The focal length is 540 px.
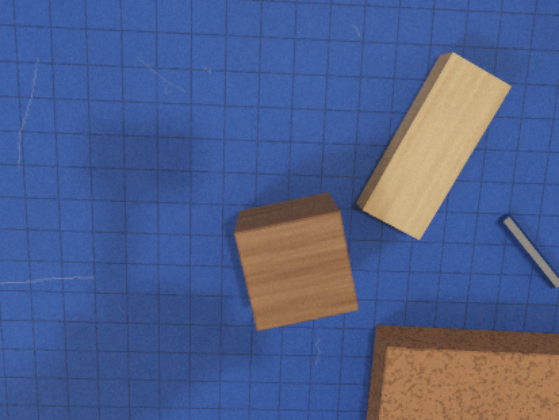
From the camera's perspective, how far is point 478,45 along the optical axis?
10.17 inches

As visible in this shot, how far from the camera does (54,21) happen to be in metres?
0.25

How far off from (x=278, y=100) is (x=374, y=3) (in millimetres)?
64

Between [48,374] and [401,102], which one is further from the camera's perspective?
[48,374]

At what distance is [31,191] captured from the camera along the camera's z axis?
10.57 inches

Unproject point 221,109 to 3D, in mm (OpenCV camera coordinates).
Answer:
(-28, -49, 262)

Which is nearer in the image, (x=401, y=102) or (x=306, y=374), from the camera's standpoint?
(x=401, y=102)

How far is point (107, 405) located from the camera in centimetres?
29.4

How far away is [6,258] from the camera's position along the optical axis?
275mm

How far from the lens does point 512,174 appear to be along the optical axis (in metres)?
0.27

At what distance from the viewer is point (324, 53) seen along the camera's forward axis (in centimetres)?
25.8

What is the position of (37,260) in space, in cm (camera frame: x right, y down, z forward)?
(-12.3, 2.6, 27.6)

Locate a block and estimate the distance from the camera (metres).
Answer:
(432,144), 0.250 metres

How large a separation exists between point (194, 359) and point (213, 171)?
0.10 meters

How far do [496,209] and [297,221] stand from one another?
11.5cm

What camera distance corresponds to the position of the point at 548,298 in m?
0.29

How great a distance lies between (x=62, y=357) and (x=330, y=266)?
157 millimetres

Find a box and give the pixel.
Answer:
(477, 400)

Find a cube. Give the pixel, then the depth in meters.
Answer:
[295,262], 0.231 meters
